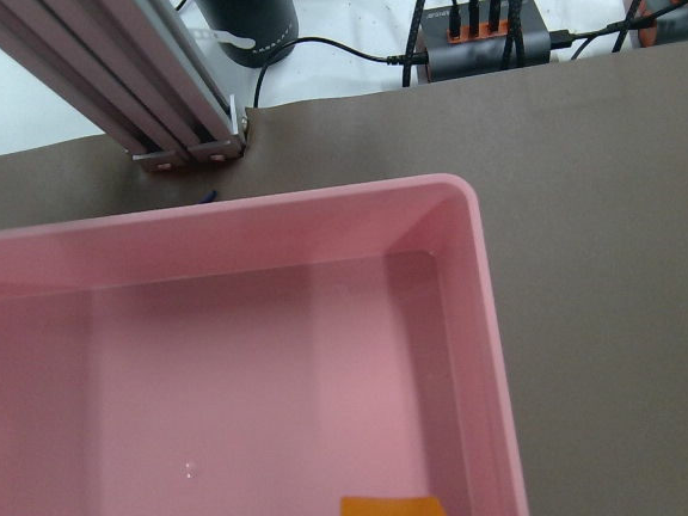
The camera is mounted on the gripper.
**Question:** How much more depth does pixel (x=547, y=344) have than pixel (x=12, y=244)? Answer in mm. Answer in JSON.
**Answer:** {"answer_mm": 57}

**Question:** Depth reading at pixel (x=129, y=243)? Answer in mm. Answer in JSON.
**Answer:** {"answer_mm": 265}

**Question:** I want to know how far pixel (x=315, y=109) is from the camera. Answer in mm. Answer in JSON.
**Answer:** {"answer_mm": 349}

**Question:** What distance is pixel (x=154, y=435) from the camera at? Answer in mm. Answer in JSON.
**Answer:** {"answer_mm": 319}

